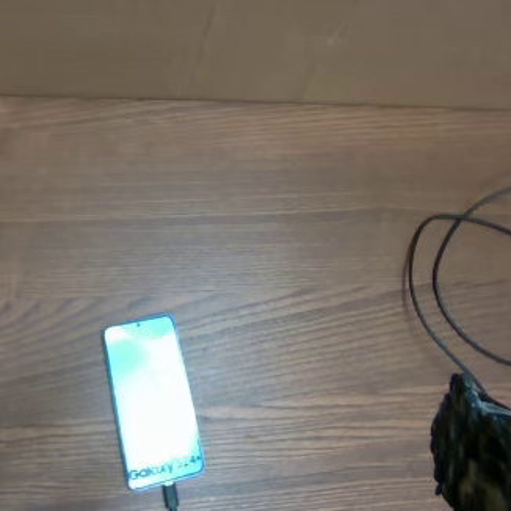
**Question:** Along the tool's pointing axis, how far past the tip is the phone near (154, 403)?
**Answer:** Only counting the approach direction, the phone near (154, 403) is forward of the fingertip plane by 30.9 cm.

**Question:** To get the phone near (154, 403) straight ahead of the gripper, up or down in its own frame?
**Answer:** In the gripper's own frame, the vertical direction toward the phone near (154, 403) is down.

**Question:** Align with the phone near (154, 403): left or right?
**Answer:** Aligning the TCP with the phone near (154, 403) requires a shift to the left.

